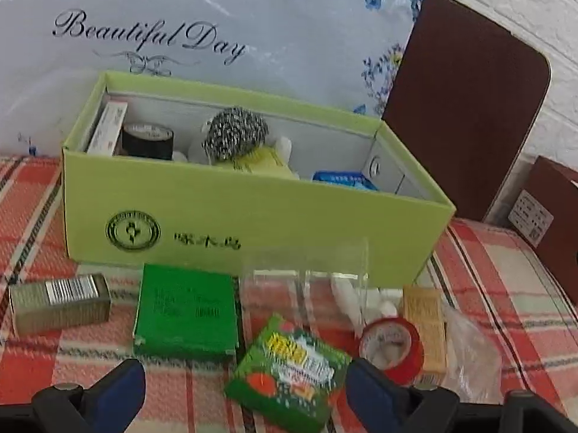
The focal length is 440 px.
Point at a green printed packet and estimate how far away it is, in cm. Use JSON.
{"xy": [290, 376], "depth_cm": 24.6}
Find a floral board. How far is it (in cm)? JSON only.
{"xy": [156, 24], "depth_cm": 33.8}
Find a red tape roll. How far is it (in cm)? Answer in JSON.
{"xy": [392, 348], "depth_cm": 26.7}
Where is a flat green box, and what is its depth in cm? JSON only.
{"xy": [187, 311], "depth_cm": 26.4}
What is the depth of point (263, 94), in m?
0.387
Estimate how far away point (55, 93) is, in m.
0.363
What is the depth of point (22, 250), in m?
0.287
